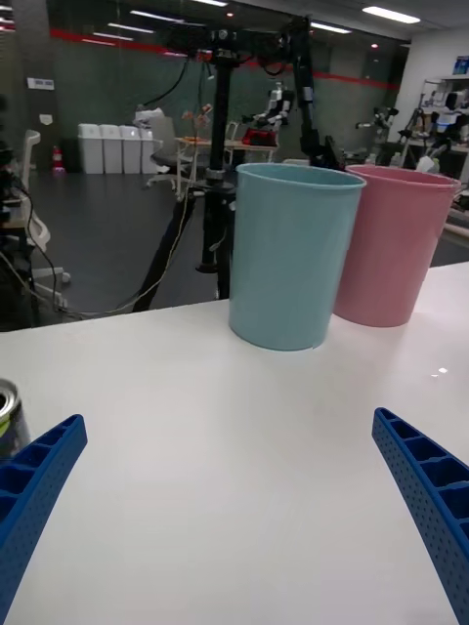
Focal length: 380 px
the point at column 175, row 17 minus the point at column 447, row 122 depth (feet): 3
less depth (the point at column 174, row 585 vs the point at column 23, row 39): point at column 174, row 585
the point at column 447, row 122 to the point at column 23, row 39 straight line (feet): 19
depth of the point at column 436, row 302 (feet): 2
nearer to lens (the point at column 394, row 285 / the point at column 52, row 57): point at column 394, row 285
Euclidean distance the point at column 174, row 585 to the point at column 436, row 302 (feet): 2
